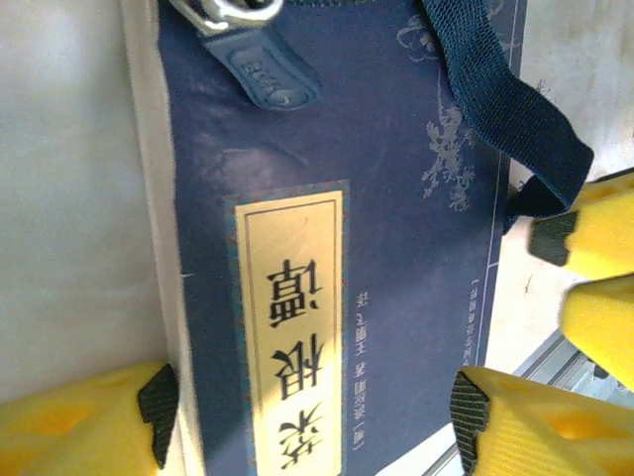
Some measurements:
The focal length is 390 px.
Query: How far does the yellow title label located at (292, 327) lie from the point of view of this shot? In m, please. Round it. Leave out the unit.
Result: 0.10
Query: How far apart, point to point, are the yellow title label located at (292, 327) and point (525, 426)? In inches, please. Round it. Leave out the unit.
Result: 2
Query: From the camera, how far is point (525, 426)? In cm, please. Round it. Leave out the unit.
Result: 6
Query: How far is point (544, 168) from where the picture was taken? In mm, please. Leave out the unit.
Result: 130
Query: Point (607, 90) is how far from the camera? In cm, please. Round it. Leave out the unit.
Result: 20
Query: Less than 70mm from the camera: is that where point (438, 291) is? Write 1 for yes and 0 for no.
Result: 0
